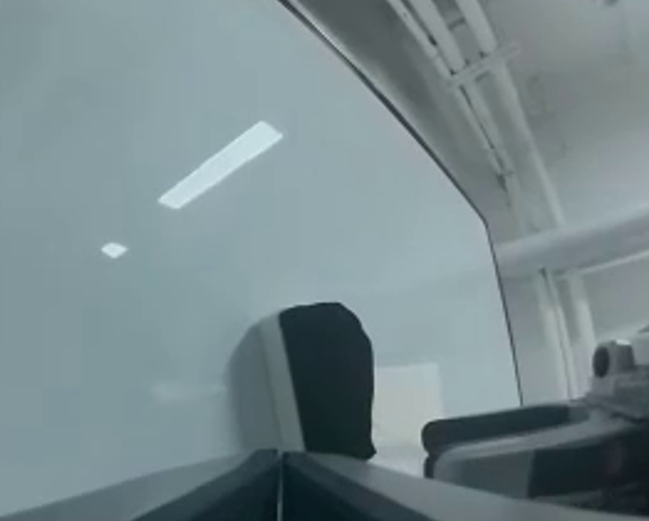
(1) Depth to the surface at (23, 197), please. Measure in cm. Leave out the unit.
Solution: 13.8
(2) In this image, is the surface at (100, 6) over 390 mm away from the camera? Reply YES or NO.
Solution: NO
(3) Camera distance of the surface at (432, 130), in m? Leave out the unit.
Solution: 2.302
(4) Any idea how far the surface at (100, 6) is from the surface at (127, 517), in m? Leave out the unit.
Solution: 0.288
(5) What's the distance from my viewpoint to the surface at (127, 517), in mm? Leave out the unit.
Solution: 65
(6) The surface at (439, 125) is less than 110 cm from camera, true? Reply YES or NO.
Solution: NO
